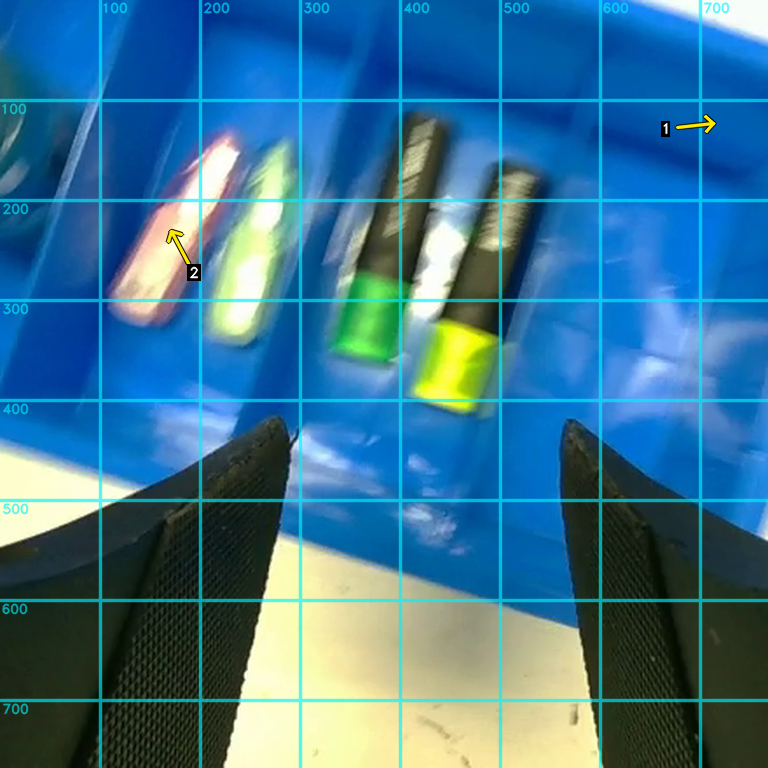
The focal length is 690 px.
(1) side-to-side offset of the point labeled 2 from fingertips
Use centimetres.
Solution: 10.8 cm left or so.
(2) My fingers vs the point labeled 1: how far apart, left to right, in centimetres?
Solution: Estimate: 10.6 cm right.
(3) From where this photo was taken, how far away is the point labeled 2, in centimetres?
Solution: That's 27.7 cm.
